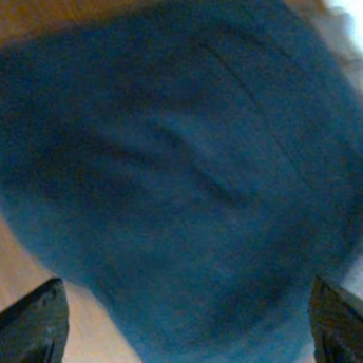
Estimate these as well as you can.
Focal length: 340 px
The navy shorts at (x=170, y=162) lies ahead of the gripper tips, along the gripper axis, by 151 millimeters.
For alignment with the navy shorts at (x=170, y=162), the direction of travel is left.
